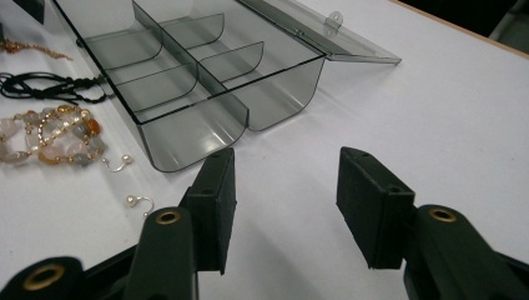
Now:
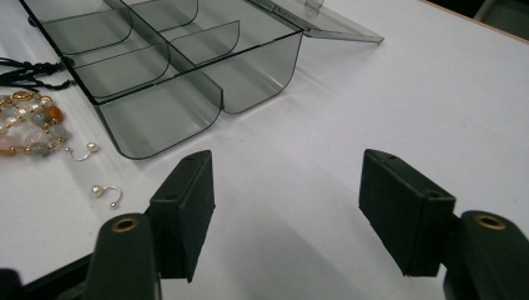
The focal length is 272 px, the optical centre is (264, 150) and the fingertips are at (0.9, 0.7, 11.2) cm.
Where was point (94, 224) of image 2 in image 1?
[128, 232]
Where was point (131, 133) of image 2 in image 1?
[164, 148]
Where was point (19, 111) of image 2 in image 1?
[63, 124]
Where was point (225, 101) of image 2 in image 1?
[250, 120]
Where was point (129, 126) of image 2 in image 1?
[164, 143]
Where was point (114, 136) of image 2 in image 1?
[150, 152]
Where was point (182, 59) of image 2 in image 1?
[210, 77]
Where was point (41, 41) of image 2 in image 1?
[81, 57]
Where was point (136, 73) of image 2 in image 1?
[166, 89]
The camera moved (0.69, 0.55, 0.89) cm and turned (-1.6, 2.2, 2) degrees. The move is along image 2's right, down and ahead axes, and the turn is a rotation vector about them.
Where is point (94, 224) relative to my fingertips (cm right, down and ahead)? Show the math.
Match in image 1: (128, 232)
Lens distortion: small
Corrected for the turn = (128, 232) rotated by (1.6, -2.2, -2) degrees = (119, 230)
Shift in x = 119 − 94 = 25 px
Pixels from centre = 119 − 264 = -145 px
Depth = (focal length × move right − pixels from centre × move ahead) / shift = (272 × 0.69 − (-145) × 0.89) / 25 = (187.68 − (-129.05)) / 25 = 316.73 / 25 = 12.7 cm
Right of the camera = (x − centre x) × depth / focal length = (94 − 264) × 12.7 / 272 = -7.9 cm
Down from the camera = (y − centre y) × depth / focal length = (224 − 150) × 12.7 / 272 = 3.5 cm
From the fingertips = (right, down, depth) − fingertips = (-7.9, 3.5, 12.7) − (0.9, 0.7, 11.2) = (-8.8, 2.8, 1.5) cm
Would the fingertips close on that exact spot? no
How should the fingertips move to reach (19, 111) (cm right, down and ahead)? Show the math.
Match in image 1: (63, 124)
Lens distortion: small
Corrected for the turn = (63, 124) rotated by (1.6, -2.2, -2) degrees = (45, 123)
Shift in x = 45 − 19 = 26 px
Pixels from centre = 45 − 264 = -219 px
Depth = (focal length × move right − pixels from centre × move ahead) / shift = (272 × 0.69 − (-219) × 0.89) / 26 = (187.68 − (-194.91)) / 26 = 382.59 / 26 = 14.7 cm
Right of the camera ≈ -13.4 cm
Down from the camera ≈ -2.1 cm
From the fingertips = (right, down, depth) − fingertips = (-13.4, -2.1, 14.7) − (0.9, 0.7, 11.2) = (-14.3, -2.8, 3.5) cm
Would the fingertips close on that exact spot? no
